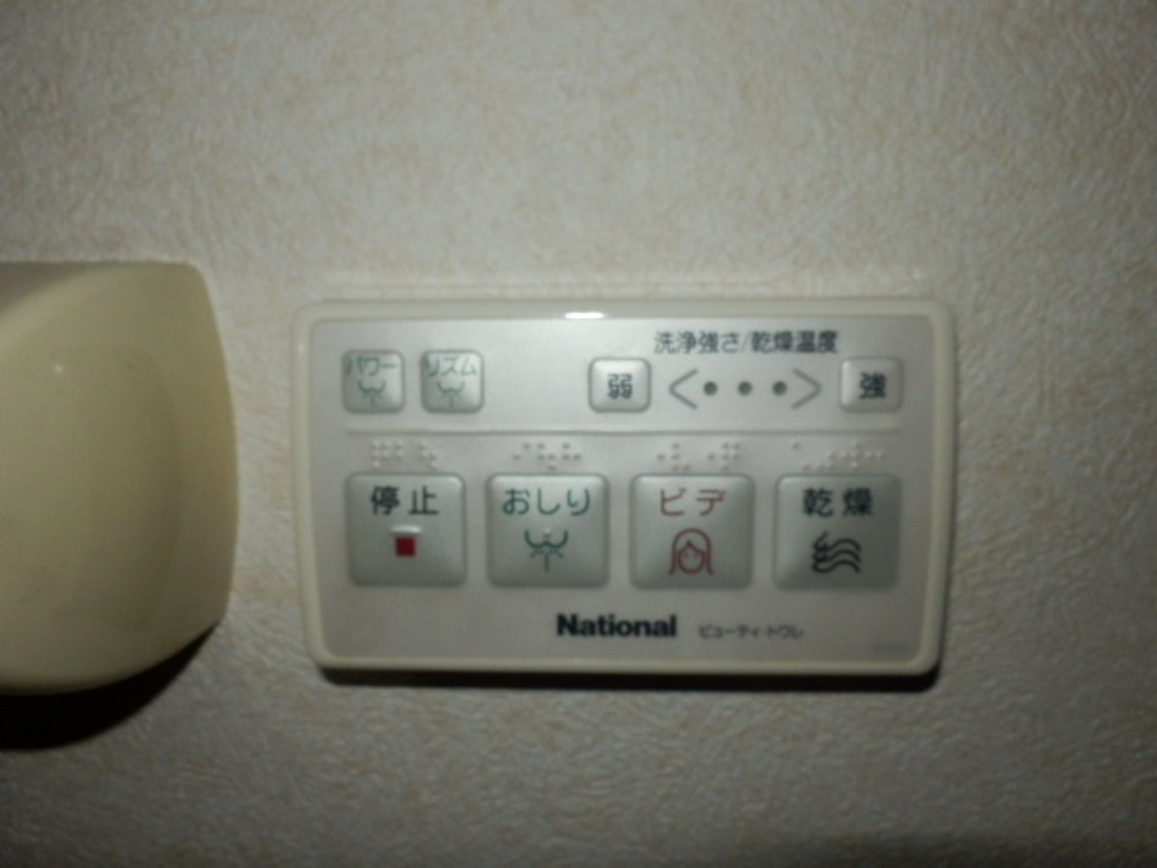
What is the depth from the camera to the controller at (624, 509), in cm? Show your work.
Edges: (297, 488), (952, 488)
Actual size parallel to the image plane ≈ 15.2 cm
Size in pixels = 952 − 297 = 655 px
Focal length ≈ 800 px
Depth = focal length × actual size / size in pixels = 800 × 15.2 / 655 = 18.6 cm
